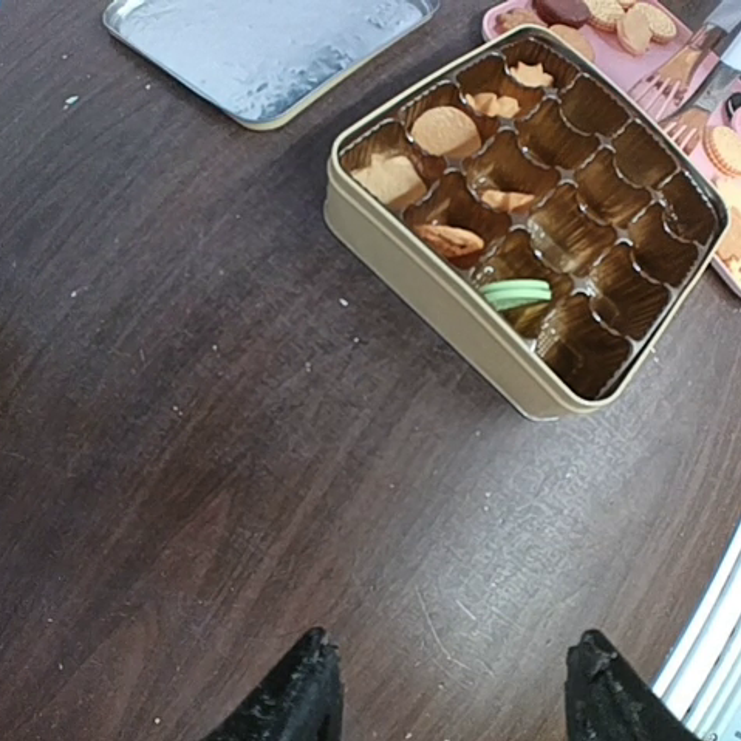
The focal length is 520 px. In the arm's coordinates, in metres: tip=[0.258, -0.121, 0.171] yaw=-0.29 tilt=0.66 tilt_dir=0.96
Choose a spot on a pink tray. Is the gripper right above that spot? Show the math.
Pink tray: pixel (625, 68)
Spot straight below the gripper: (375, 556)
Offset right in the image ≈ 0.185 m
Offset up in the image ≈ 0.361 m
Image right, in the arm's axes = (cos(yaw), sin(yaw)) = (cos(-0.29), sin(-0.29)) = (0.958, -0.286)
Image up, in the arm's axes = (-sin(yaw), cos(yaw)) = (0.286, 0.958)
Move = offset right × image right + offset up × image up = 0.185 × (0.958, -0.286) + 0.361 × (0.286, 0.958) = (0.280, 0.293) m
New position = tip + move = (0.258, -0.121) + (0.280, 0.293) = (0.538, 0.172) m
Distance to move = √(0.280² + 0.293²) = 0.405 m
Lined up (within 0.02 m)? 0.405 ≥ 0.02, so no
